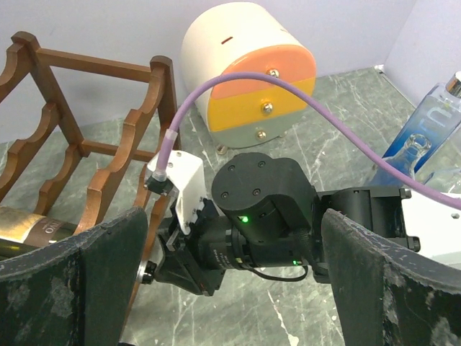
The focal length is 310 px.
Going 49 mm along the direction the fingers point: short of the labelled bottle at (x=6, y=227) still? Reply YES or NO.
YES
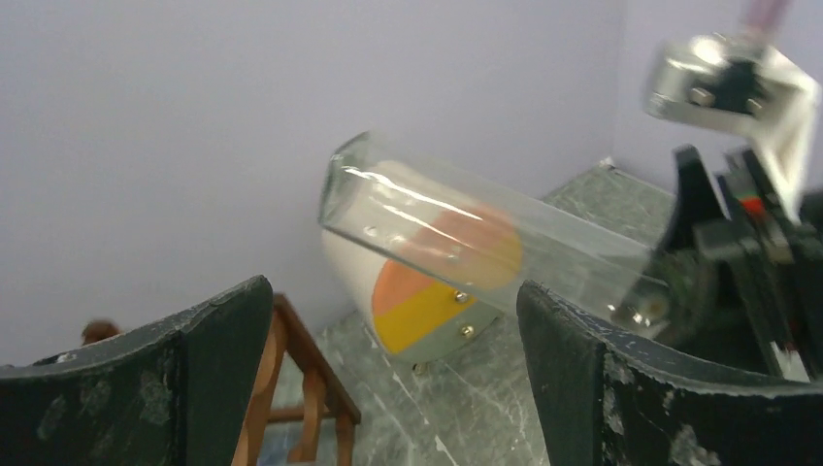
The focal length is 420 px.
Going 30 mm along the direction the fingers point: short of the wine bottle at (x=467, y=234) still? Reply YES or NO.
YES
